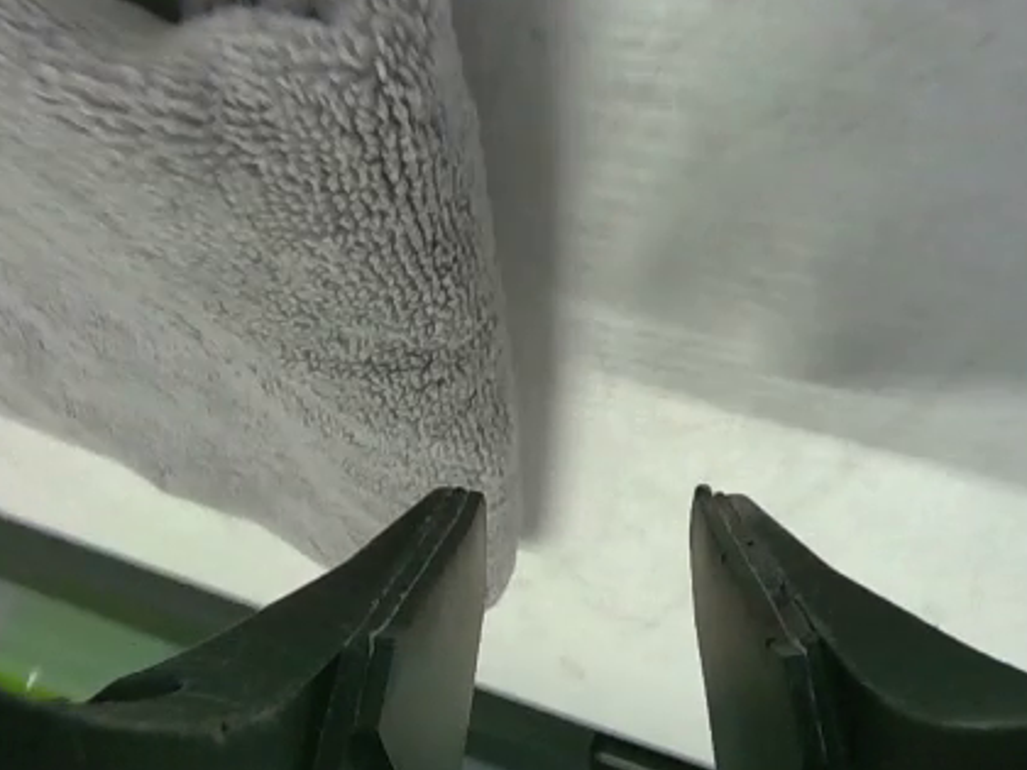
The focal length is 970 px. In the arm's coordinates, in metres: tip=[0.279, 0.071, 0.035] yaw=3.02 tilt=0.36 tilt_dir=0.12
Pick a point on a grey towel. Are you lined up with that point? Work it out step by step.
Grey towel: at (150, 189)
Spot straight below the gripper: (634, 345)
Gap right in the image ≈ -0.061 m
Gap up in the image ≈ 0.043 m
Image right, in the arm's axes = (cos(yaw), sin(yaw)) = (cos(3.02), sin(3.02)) = (-0.993, 0.121)
Image up, in the arm's axes = (-sin(yaw), cos(yaw)) = (-0.121, -0.993)
Move = gap right × image right + gap up × image up = -0.061 × (-0.993, 0.121) + 0.043 × (-0.121, -0.993) = (0.055, -0.050) m
Target = tip + move = (0.279, 0.071) + (0.055, -0.050) = (0.334, 0.021) m
Distance to move = √(0.055² + (-0.050)²) = 0.074 m
Lined up (within 0.02 m)? 0.074 ≥ 0.02, so no
